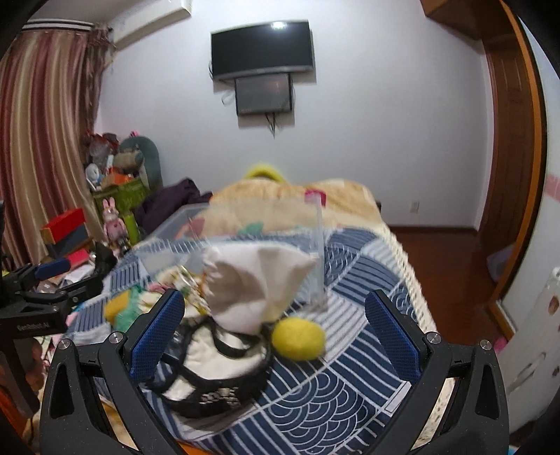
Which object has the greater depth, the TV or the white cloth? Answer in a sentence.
The TV is farther.
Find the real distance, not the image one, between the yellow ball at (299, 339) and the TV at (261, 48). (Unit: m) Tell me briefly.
Best guess: 1.650 m.
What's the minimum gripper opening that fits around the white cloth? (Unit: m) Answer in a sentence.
My estimate is 0.091 m.
